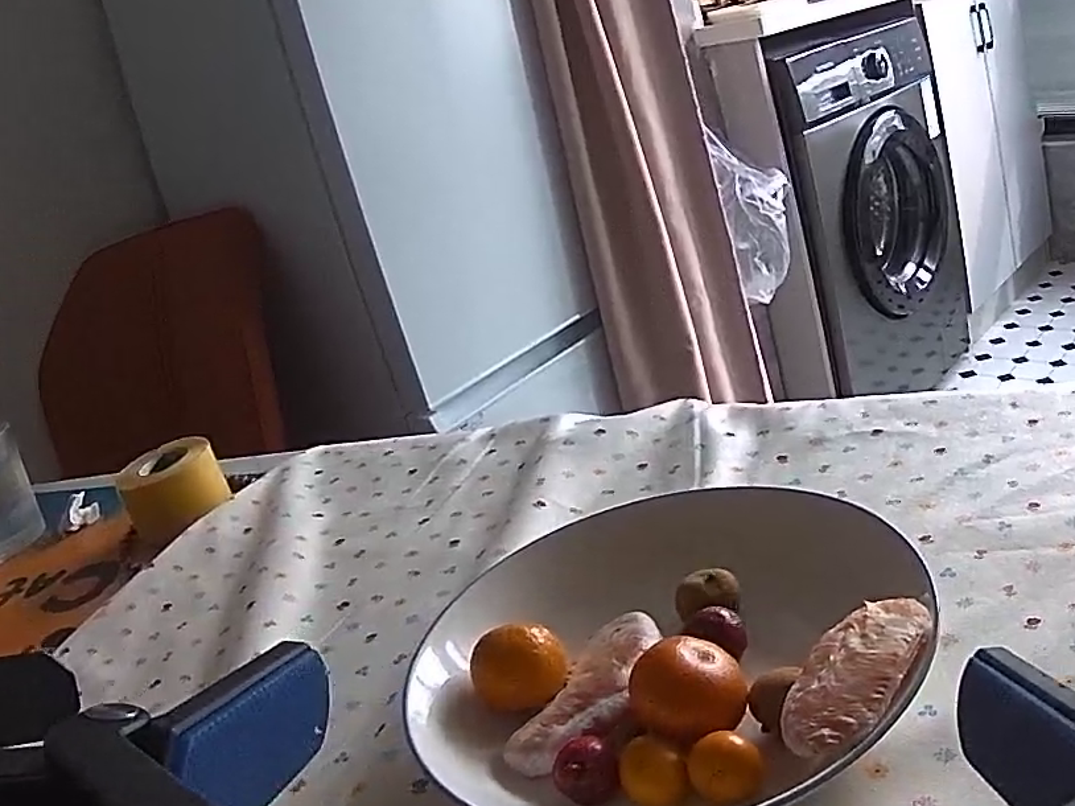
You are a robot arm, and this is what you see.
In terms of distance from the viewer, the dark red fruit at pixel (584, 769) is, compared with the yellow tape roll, closer.
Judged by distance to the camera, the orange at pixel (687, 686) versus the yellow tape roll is closer.
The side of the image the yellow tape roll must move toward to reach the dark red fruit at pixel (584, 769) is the right.
